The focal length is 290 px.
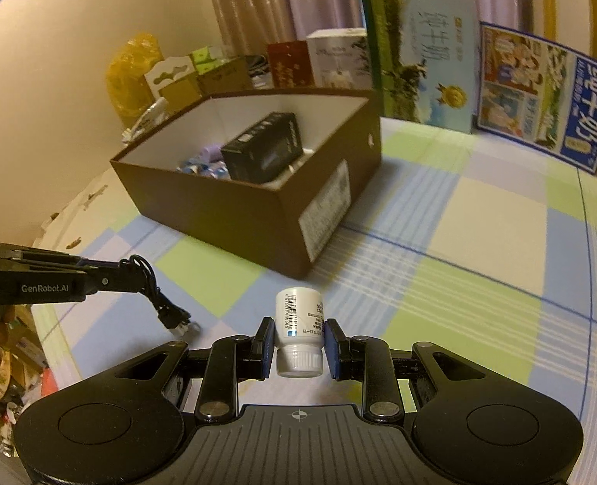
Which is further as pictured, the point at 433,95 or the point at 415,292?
the point at 433,95

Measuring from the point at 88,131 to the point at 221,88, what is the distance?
834mm

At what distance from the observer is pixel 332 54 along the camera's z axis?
1.651ft

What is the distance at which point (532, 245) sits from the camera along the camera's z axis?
26.9 centimetres

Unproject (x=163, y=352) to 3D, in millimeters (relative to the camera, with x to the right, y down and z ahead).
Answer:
(-42, 34, 79)

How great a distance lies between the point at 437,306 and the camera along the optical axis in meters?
0.250

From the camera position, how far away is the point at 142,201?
40.9cm

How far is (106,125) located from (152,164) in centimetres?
133.9

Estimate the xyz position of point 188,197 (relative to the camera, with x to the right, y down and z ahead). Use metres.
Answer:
(-0.121, -0.050, 0.304)

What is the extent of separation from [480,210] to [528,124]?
278mm

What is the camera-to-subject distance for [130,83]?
3.901 ft

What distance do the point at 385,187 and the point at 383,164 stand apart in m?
0.059

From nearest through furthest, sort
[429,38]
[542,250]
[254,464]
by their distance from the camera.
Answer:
[254,464] → [542,250] → [429,38]

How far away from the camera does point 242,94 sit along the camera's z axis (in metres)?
0.469

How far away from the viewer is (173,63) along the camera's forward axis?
1277 millimetres

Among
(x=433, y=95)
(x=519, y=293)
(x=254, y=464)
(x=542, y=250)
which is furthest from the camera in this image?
(x=433, y=95)

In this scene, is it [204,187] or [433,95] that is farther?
[433,95]

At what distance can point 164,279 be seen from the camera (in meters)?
0.338

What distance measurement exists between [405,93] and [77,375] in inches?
27.41

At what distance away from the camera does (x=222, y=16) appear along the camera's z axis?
4.809 ft

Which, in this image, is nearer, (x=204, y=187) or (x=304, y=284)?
(x=204, y=187)

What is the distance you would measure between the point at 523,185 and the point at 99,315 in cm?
64.0

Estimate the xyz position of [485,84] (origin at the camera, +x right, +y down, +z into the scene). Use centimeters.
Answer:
(34.8, -30.0, 40.2)
